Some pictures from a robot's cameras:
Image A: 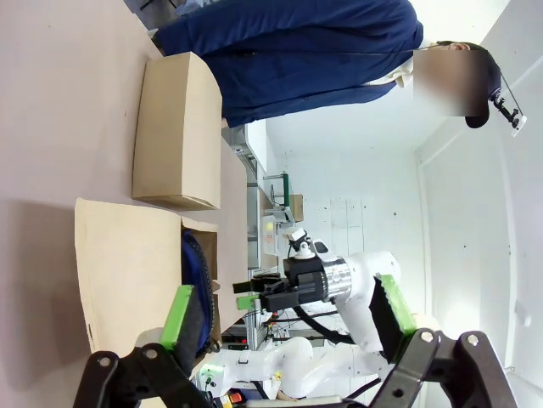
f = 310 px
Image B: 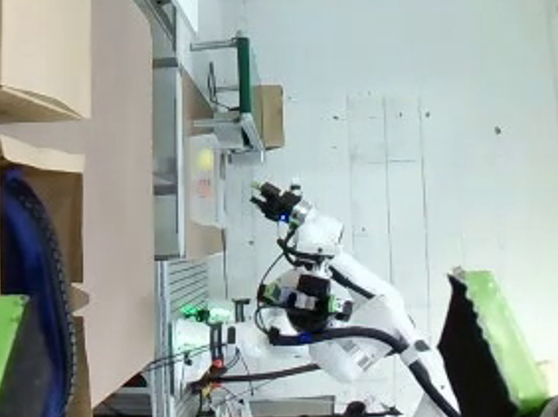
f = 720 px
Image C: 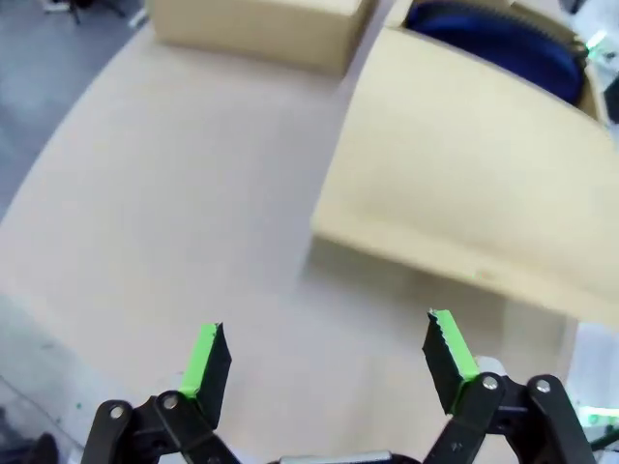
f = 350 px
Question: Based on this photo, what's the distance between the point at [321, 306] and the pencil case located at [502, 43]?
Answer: 32.6 cm.

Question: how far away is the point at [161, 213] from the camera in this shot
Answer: 29.8 cm.

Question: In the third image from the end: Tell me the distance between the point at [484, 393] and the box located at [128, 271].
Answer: 30.9 cm.

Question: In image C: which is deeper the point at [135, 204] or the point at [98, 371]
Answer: The point at [135, 204].

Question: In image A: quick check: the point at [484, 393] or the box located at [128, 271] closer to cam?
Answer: The point at [484, 393].

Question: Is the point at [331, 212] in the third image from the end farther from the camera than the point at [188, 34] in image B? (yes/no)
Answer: Yes.

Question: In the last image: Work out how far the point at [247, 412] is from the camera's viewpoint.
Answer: 24.8 cm.

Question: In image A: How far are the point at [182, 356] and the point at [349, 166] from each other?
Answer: 393.3 cm.

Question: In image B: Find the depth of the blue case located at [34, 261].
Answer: 47.4 cm.

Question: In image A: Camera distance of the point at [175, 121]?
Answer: 43.5 cm.

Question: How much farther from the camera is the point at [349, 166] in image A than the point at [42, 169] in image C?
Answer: 353.4 cm.

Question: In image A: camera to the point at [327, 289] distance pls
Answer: 55.2 cm.

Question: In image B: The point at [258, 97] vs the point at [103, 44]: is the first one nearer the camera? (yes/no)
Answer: No.

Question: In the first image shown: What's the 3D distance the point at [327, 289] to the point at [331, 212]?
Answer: 330.2 cm.

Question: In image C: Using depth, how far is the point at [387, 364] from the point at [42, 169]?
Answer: 41.0 cm.

